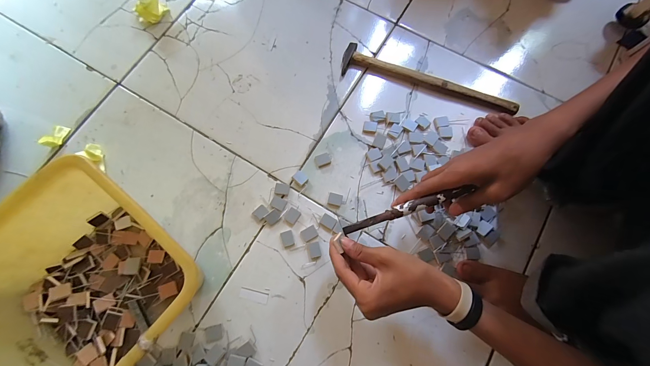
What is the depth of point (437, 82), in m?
0.506
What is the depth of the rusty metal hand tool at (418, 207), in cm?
35.0
